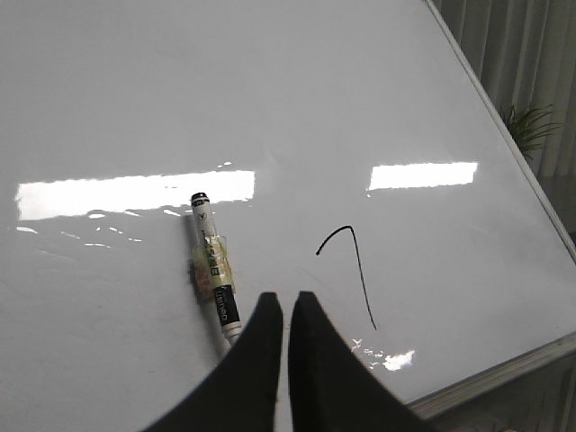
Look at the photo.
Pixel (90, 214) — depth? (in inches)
Looks like 13.2 inches.
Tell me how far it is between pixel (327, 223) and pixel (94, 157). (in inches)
Roughly 8.6 inches.
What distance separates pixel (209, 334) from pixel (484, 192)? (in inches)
16.0 inches
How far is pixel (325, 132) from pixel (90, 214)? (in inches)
They're about 10.4 inches apart.
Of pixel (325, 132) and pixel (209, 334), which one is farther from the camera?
Pixel (325, 132) is the more distant one.
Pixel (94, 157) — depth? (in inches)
The camera is 14.0 inches from pixel (94, 157).
